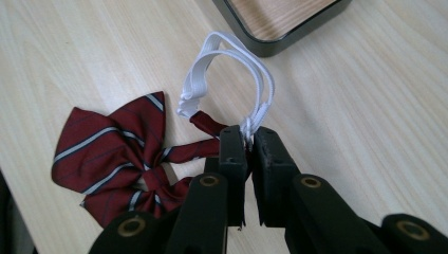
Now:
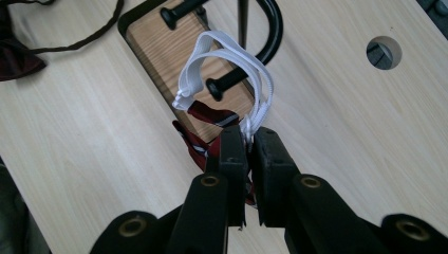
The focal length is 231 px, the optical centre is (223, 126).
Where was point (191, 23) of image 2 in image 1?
out of view
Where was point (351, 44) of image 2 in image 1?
out of view
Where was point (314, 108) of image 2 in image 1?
out of view
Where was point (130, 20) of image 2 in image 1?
out of view
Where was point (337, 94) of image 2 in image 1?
out of view
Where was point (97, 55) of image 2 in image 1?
out of view
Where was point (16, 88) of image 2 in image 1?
out of view
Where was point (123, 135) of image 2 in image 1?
[134, 45]
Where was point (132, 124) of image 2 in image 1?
[149, 28]
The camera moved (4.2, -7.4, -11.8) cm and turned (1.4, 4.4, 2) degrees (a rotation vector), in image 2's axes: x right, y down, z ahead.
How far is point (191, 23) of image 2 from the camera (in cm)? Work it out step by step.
Match in image 1: out of view, so can't triangulate
Depth by eye ≈ 31.2 cm
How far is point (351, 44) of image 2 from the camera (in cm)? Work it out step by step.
Match in image 1: out of view, so can't triangulate
Depth by eye ≈ 31.9 cm
